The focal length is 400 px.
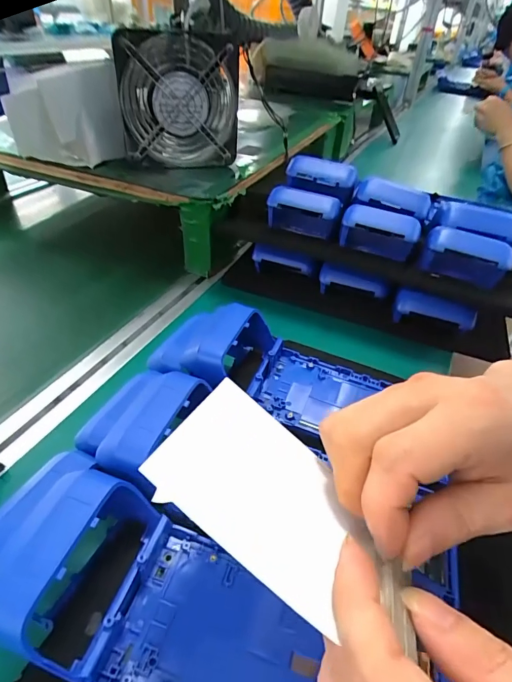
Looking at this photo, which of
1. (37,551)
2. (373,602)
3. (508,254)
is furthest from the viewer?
(508,254)

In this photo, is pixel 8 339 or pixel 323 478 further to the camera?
pixel 8 339

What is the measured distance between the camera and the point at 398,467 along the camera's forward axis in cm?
15.0

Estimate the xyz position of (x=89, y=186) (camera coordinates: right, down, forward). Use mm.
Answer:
(-215, -200, 515)

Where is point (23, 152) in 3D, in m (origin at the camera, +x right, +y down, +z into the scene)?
(-0.299, -0.242, 0.511)

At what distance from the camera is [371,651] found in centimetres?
11.9

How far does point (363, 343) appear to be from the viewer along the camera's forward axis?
0.46m

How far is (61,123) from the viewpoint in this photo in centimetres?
49.1

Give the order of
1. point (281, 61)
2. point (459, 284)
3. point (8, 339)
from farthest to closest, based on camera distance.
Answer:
point (281, 61) > point (8, 339) > point (459, 284)

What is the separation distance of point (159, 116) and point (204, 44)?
0.10 metres

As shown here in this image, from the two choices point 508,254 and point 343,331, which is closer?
point 508,254

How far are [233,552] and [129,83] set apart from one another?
526mm

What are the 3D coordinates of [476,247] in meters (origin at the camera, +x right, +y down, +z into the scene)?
(0.218, -0.093, 0.394)

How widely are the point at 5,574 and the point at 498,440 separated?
8.55 inches

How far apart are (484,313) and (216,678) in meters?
0.39

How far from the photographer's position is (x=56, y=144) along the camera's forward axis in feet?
1.68

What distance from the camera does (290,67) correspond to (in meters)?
1.02

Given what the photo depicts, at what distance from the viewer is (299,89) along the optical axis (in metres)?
1.15

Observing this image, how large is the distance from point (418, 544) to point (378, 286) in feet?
1.09

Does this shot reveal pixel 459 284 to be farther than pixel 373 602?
Yes

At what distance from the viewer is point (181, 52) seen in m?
0.46

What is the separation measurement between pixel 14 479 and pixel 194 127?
1.480ft

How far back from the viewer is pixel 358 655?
0.12 meters
